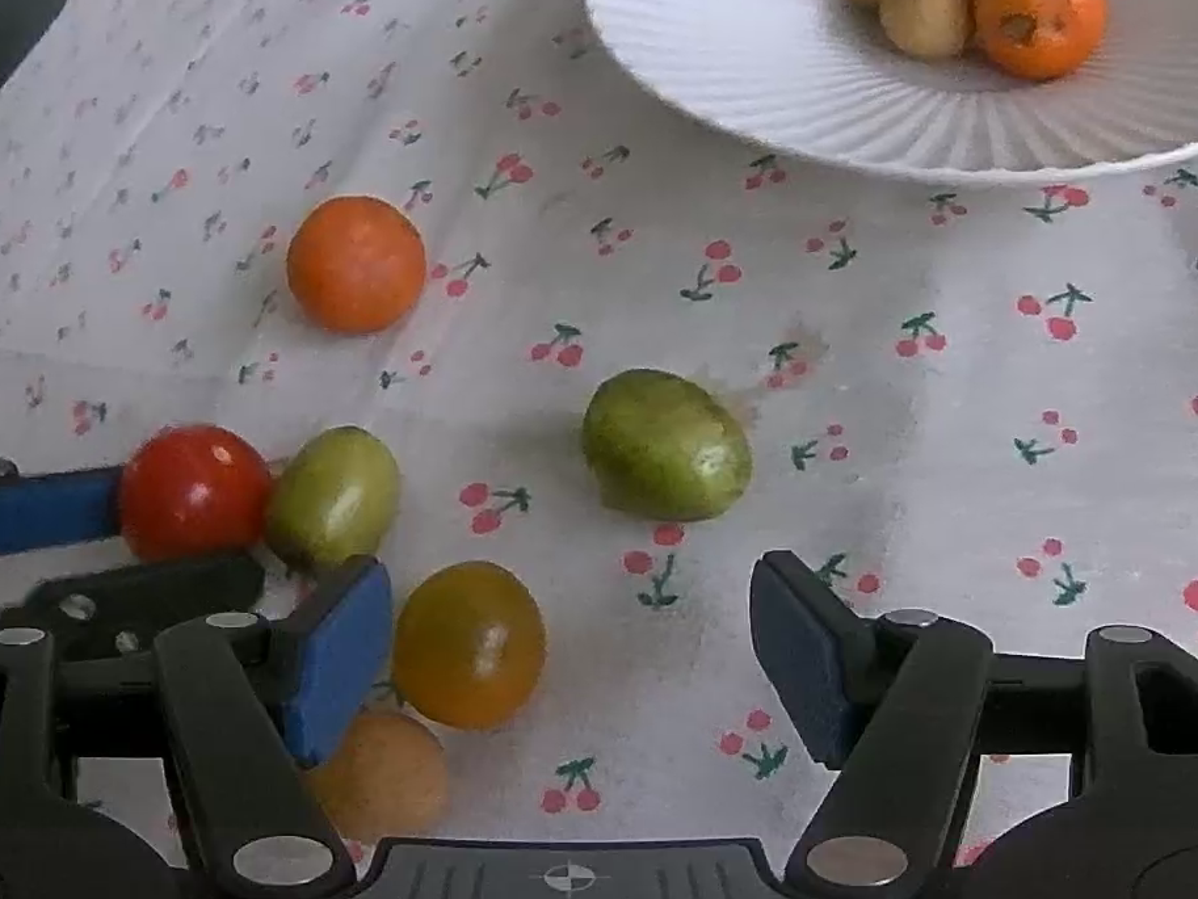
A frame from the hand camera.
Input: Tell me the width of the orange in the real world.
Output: Approximately 1.5 inches
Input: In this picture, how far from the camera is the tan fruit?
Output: Approximately 6.4 inches
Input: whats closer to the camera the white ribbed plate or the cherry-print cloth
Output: The cherry-print cloth
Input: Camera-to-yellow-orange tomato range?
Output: Approximately 6.8 inches
